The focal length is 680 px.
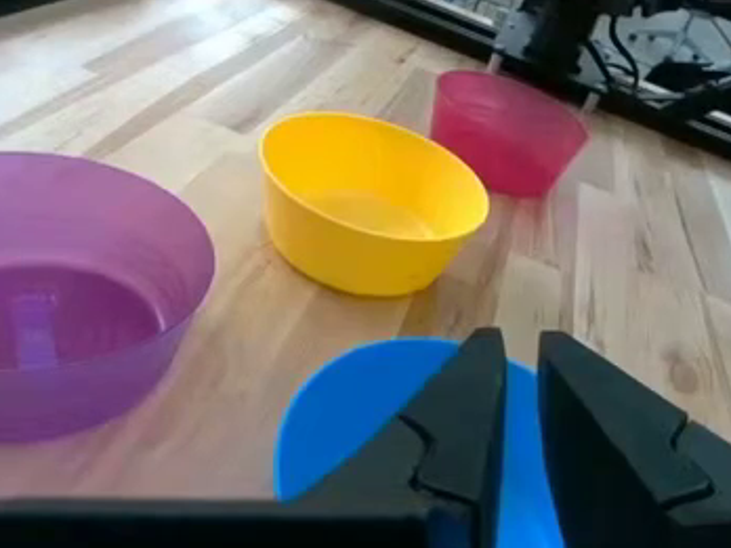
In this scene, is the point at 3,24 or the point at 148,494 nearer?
the point at 148,494

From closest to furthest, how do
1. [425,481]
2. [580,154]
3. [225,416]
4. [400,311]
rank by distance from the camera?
1. [425,481]
2. [225,416]
3. [400,311]
4. [580,154]

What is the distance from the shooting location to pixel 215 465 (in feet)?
0.810

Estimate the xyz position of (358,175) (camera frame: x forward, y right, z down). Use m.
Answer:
(0.401, -0.003, -0.058)

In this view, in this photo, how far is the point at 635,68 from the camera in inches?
26.49

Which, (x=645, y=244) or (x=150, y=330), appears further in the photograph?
(x=645, y=244)

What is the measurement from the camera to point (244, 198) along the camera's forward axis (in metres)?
0.381

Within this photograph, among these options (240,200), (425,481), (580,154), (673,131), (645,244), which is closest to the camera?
(425,481)

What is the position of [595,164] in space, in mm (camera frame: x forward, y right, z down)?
(557, 196, -93)

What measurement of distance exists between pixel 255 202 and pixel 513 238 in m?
0.159

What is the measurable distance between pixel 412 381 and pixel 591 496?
177 mm

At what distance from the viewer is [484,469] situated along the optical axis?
64mm

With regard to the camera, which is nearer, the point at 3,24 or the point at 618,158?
the point at 3,24

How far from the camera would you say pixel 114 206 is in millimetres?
290

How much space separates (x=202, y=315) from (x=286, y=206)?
0.197 ft

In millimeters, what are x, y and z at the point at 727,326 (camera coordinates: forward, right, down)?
(404, 229, 34)

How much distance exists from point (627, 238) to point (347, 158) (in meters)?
0.210

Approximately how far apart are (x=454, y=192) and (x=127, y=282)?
0.174 m

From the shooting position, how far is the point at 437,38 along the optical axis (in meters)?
0.708

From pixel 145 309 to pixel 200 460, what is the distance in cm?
7.5

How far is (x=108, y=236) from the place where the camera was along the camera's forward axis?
0.295 meters

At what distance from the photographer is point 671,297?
0.415 metres

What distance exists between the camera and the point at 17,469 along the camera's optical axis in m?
0.231
